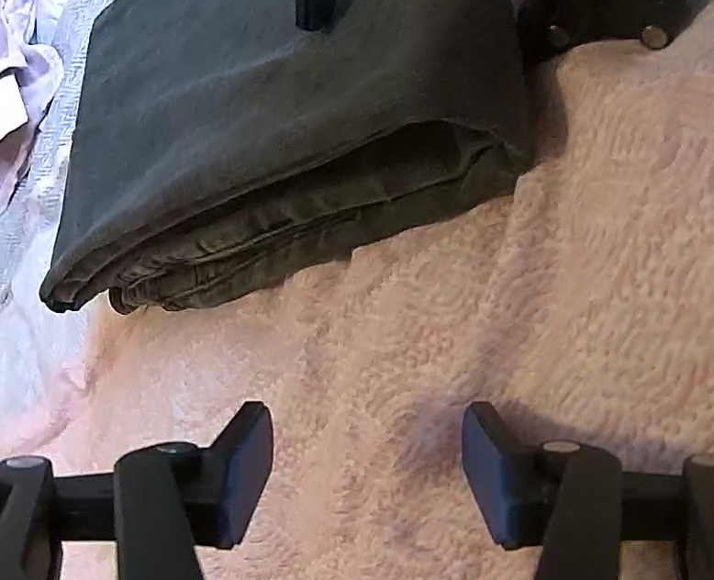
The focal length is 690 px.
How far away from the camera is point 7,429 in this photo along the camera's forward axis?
677 millimetres

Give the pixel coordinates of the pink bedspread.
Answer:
(704, 263)

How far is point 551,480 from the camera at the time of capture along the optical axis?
99mm

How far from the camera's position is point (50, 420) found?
575 millimetres

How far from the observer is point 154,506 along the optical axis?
0.086 meters

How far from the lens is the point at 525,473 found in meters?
0.101

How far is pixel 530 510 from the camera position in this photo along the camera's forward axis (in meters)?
0.096

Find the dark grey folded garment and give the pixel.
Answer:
[291, 98]

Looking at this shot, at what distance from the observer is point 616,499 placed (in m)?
0.085

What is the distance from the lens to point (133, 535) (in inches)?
3.06
